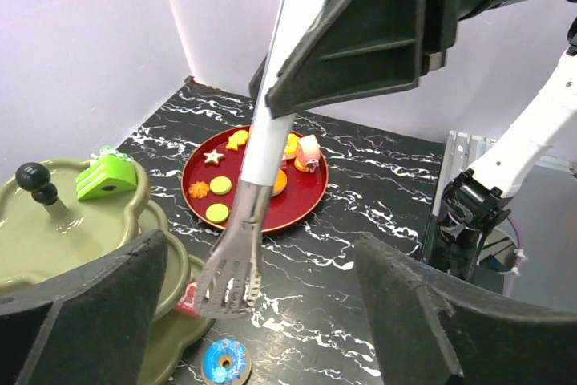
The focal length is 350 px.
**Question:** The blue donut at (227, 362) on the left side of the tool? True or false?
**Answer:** true

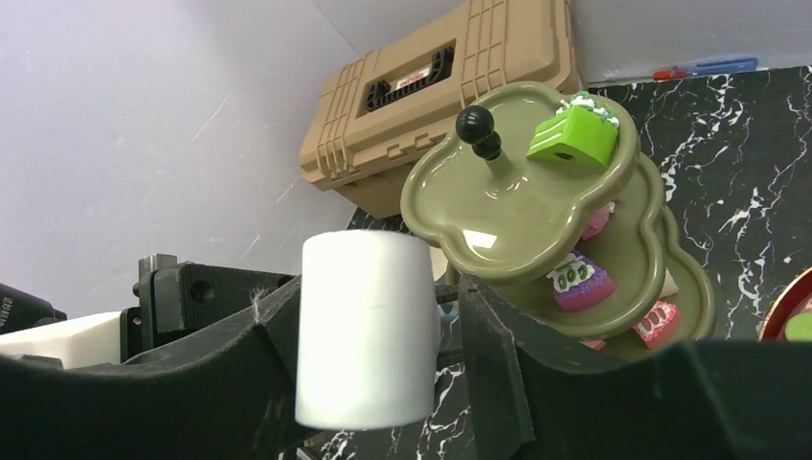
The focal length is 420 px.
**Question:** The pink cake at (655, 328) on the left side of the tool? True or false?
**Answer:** false

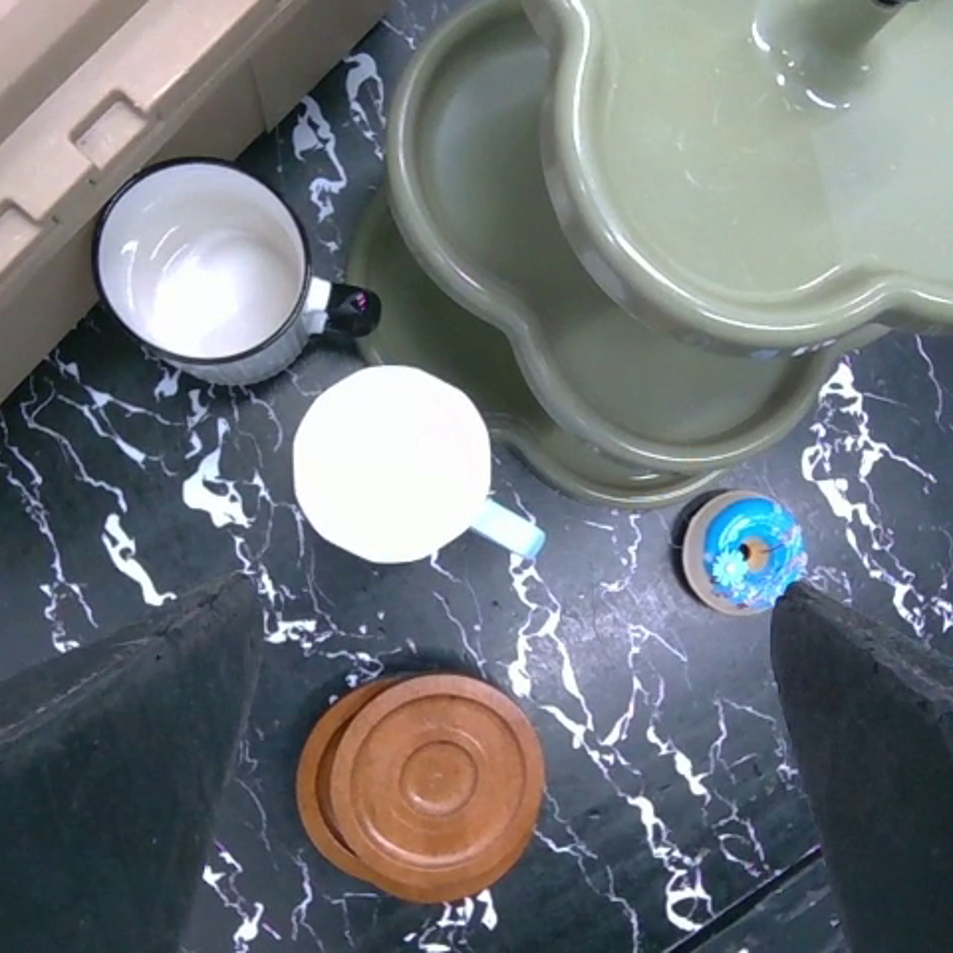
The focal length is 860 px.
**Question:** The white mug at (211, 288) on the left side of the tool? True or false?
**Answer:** true

